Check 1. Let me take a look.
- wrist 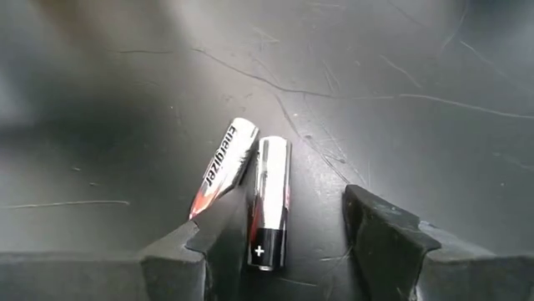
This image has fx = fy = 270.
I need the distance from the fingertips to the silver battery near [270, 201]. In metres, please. Approx. 0.011 m.
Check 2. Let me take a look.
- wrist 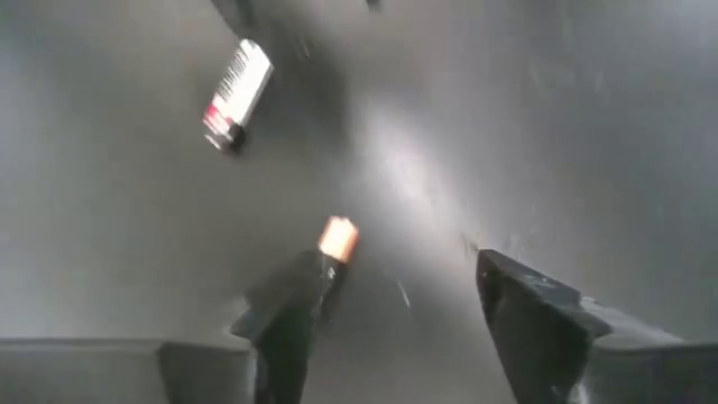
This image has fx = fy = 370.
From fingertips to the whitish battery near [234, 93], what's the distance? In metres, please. Approx. 0.119 m.
